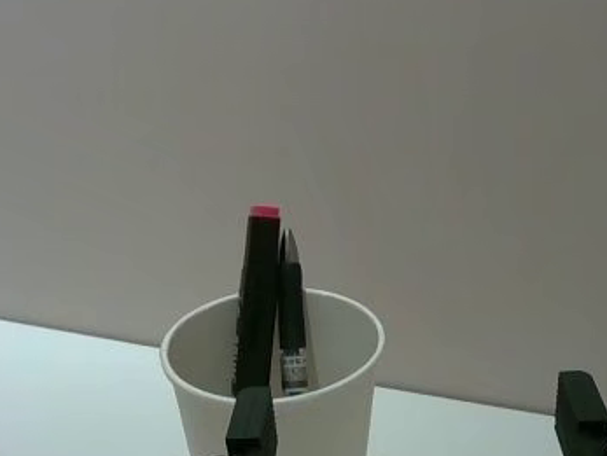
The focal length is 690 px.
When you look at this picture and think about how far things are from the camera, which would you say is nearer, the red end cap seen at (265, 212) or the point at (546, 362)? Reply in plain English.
The red end cap seen at (265, 212) and the point at (546, 362) differ in depth, and the closer of them is the red end cap seen at (265, 212).
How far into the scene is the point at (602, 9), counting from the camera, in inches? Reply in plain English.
In camera coordinates, the point at (602, 9) has a depth of 12.3 inches.
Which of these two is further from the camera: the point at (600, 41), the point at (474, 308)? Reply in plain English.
Comparing the point at (600, 41) with the point at (474, 308), the object at greater depth is the point at (474, 308).
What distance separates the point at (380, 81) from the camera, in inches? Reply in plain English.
The camera is separated from the point at (380, 81) by 14.7 inches.
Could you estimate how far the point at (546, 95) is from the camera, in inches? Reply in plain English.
Seen from the camera, the point at (546, 95) lies at a depth of 13.4 inches.
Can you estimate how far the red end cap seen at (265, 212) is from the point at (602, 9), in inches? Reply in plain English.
distance from the point at (602, 9) to the red end cap seen at (265, 212) is roughly 7.4 inches
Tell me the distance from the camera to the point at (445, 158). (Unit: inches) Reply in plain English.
Relative to the camera, the point at (445, 158) sits at a depth of 14.7 inches.
